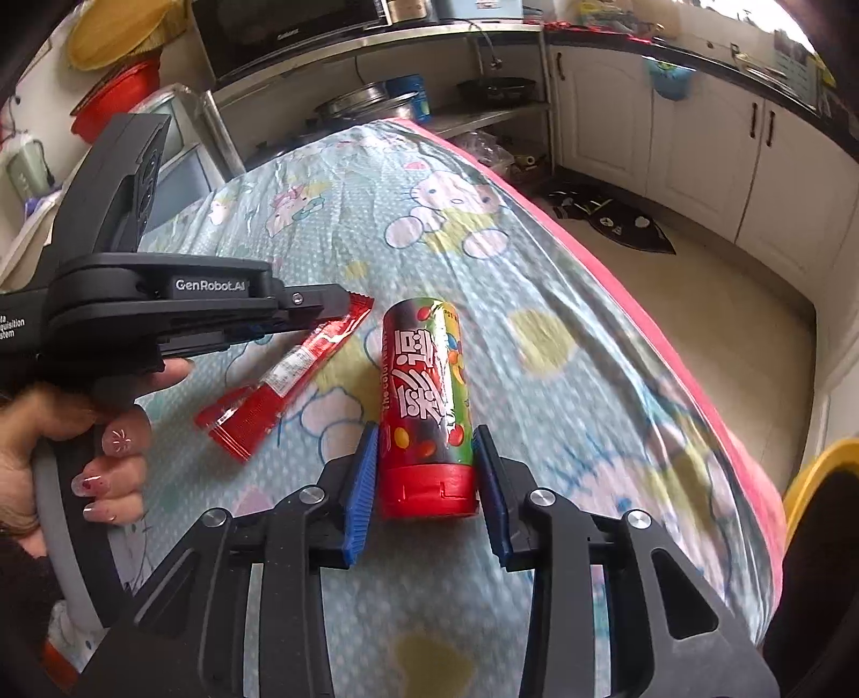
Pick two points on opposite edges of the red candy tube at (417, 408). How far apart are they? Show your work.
Physical span ≈ 3.2 cm
Opposite edges: (381, 409), (469, 407)
Span in pixels = √((469 - 381)² + (409 - 407)²) = 88 px
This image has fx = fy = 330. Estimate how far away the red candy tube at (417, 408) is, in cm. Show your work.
Depth = focal length · physical span / span in pixels = 330 · 3.2 / 88 = 12.0 cm
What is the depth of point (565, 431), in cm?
12.0
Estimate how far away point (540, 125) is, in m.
1.09
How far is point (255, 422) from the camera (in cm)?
13.3
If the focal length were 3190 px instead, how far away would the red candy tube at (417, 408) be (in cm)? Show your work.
Depth = focal length · physical span / span in pixels = 3190 · 3.2 / 88 = 116.0 cm
